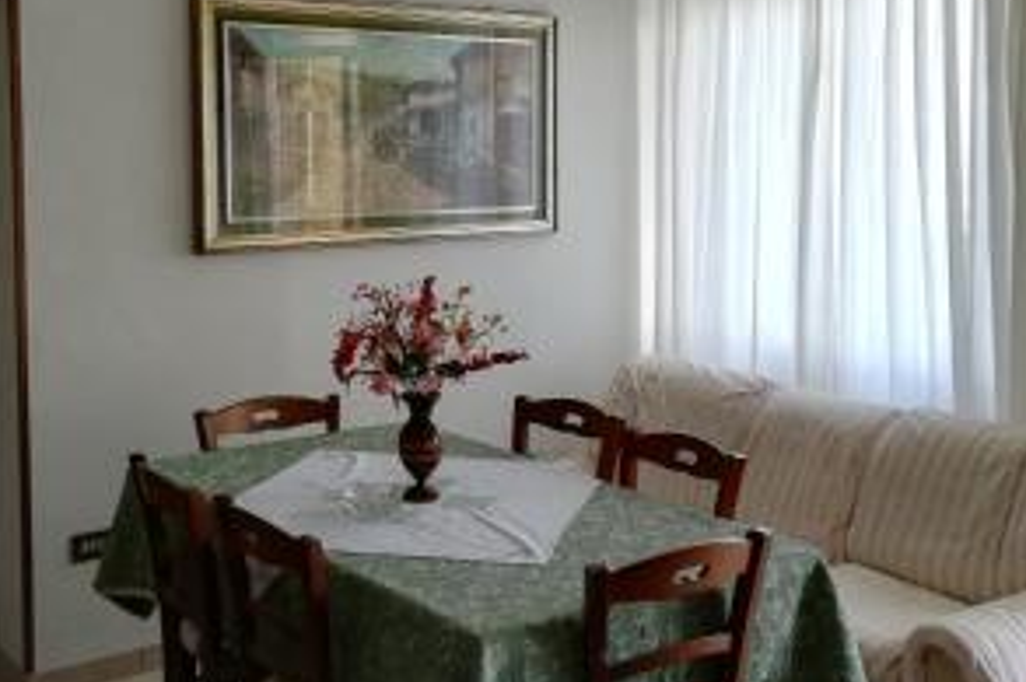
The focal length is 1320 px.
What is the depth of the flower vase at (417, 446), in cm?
293.2
